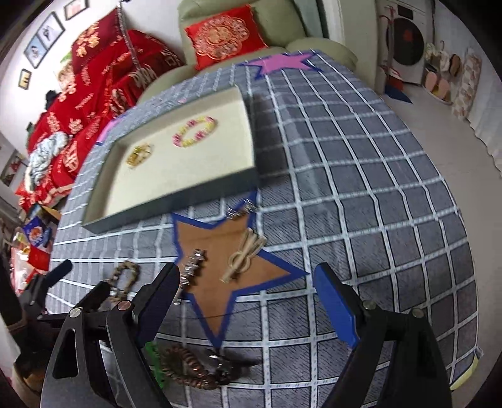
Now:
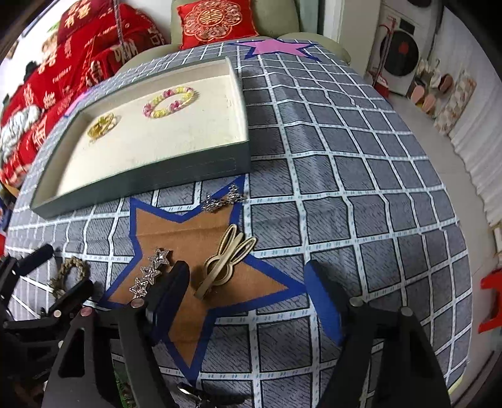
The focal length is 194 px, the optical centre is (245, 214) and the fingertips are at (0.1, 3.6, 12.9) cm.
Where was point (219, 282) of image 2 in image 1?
[240, 270]
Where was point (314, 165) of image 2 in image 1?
[312, 176]
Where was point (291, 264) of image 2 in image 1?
[293, 255]
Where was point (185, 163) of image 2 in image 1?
[212, 185]
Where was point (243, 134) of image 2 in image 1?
[252, 160]
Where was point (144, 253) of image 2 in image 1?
[185, 253]
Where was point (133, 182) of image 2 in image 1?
[172, 201]
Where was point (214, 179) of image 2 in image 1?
[234, 194]
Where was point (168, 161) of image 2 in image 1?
[199, 185]
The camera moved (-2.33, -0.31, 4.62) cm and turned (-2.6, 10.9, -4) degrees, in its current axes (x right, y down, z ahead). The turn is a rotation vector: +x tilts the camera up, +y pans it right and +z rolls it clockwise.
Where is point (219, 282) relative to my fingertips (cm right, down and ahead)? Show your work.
Same point in image 1: (240, 270)
Lens distortion: small
Without the rotation = (240, 270) rotated by (2.6, -10.9, 4) degrees = (199, 260)
Parallax in y = 260 − 282 = -22 px
Pixels from centre = 260 − 214 = 46 px
Depth = (focal length × move down − pixels from centre × move ahead) ÷ parallax = (194 × (-0.31) − 46 × 4.62) ÷ (-22) = (-60.14 − 212.52) ÷ (-22) = -272.66 ÷ (-22) = 12.4 cm
Right of the camera ≈ -1.8 cm
Down from the camera ≈ 4.6 cm
From the fingertips = (right, down, depth) − fingertips = (-1.8, 4.6, 12.4) − (0.1, 3.6, 12.9) = (-1.9, 1.0, -0.5) cm
Would closing now pinch that exact spot? yes
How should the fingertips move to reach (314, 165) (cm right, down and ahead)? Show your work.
Same point in image 1: (312, 176)
Lens distortion: small
Without the rotation = (312, 176) rotated by (2.6, -10.9, 4) degrees = (276, 172)
Parallax in x = 276 − 314 = -38 px
Pixels from centre = 276 − 245 = 31 px
Depth = (focal length × move right − pixels from centre × move ahead) ÷ parallax = (194 × (-2.33) − 31 × 4.62) ÷ (-38) = (-452.02 − 143.22) ÷ (-38) = -595.24 ÷ (-38) = 15.7 cm
Right of the camera ≈ 5.9 cm
Down from the camera ≈ -4.2 cm
From the fingertips = (right, down, depth) − fingertips = (5.9, -4.2, 15.7) − (0.1, 3.6, 12.9) = (5.8, -7.8, 2.8) cm
Would closing now pinch that exact spot? no
